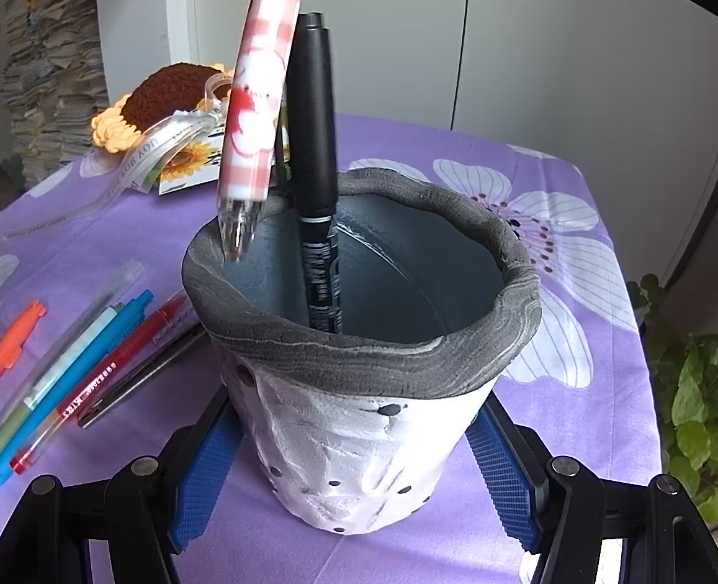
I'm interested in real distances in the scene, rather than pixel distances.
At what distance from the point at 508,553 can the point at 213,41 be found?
2.760 ft

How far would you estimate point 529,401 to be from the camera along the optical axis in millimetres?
159

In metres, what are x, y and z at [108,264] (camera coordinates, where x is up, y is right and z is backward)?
(0.018, -0.168, -0.217)

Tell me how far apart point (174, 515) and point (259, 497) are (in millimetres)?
66

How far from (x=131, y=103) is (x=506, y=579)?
48.1cm

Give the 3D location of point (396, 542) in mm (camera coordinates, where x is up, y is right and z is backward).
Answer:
(-87, 13, -112)

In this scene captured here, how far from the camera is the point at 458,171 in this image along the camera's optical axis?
0.332m

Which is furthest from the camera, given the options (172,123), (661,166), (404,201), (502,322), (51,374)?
(661,166)

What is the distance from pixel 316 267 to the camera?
9.1 cm

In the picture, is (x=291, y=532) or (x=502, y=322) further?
(x=291, y=532)

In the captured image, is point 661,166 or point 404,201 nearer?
point 404,201

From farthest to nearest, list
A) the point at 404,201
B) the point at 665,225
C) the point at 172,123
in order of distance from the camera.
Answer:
the point at 665,225 → the point at 172,123 → the point at 404,201

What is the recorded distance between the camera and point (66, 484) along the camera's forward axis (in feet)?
0.364

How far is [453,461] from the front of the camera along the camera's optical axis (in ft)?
0.449

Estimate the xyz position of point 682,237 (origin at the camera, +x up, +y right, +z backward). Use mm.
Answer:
(109, 654, -561)

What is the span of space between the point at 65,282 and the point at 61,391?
99 mm

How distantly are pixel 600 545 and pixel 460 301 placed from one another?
0.068m

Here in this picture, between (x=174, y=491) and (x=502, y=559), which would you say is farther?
(x=502, y=559)

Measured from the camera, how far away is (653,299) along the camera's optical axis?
44.1 cm

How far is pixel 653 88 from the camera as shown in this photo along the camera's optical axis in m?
0.424

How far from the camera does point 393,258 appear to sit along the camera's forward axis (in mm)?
107

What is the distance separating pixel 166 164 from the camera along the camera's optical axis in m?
0.263

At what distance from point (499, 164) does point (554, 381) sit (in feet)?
0.845
